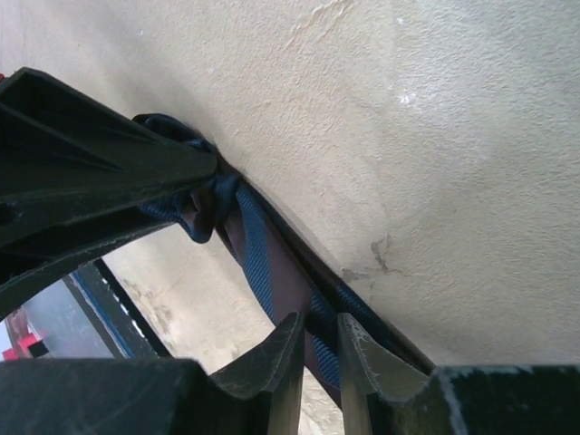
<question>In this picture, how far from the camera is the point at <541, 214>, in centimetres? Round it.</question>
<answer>I'd say 10 centimetres.</answer>
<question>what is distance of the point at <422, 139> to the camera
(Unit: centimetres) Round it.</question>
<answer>It's about 11 centimetres away.</answer>
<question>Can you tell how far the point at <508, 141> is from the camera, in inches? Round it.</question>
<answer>Approximately 4 inches.</answer>
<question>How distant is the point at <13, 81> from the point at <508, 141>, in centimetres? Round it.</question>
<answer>approx 17 centimetres</answer>
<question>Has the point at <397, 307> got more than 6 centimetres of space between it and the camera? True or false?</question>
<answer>True.</answer>
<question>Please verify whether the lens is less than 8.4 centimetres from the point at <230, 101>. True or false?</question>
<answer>False.</answer>
